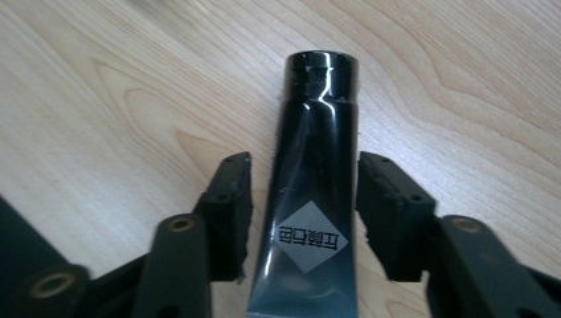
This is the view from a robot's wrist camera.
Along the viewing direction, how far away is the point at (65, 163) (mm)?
177 millimeters
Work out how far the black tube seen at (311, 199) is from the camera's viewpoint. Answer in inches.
4.8 inches
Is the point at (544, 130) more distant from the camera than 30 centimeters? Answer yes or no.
No
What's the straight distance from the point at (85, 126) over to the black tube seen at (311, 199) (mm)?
150 millimeters
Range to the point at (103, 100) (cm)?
17.8 centimeters
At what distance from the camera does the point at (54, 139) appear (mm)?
178 millimeters
